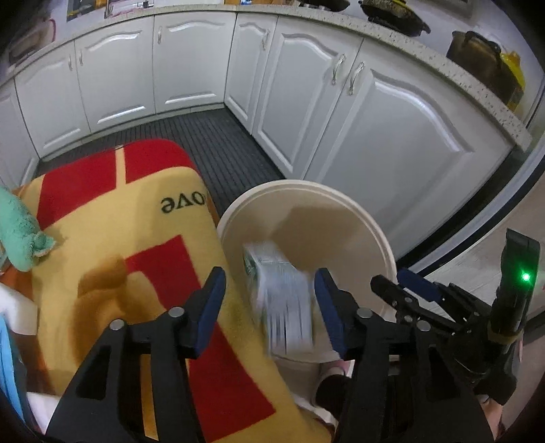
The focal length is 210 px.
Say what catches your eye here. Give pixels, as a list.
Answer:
- speckled worktop (442, 57)
- white packet (282, 300)

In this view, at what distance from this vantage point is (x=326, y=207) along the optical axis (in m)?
0.351

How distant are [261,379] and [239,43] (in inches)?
51.93

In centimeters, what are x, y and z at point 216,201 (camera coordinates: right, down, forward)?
(-21.5, -8.8, 83.2)

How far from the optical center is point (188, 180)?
20.4 cm

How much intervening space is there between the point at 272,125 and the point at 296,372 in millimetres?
964

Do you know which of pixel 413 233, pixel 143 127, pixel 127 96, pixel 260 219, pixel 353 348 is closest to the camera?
pixel 353 348

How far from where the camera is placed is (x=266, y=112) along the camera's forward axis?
87.5 cm

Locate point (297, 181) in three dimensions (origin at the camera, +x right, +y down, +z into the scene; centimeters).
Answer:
(4.4, -6.5, 32.6)

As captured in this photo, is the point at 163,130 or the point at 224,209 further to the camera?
the point at 163,130

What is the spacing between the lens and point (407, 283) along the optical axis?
0.188 m

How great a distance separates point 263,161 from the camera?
1.016m

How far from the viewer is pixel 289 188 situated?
0.326 m

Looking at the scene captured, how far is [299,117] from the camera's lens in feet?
2.302

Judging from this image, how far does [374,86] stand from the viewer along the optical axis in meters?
0.402

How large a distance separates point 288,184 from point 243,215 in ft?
0.279

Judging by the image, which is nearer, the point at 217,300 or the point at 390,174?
the point at 217,300

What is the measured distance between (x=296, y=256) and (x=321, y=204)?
0.552 feet
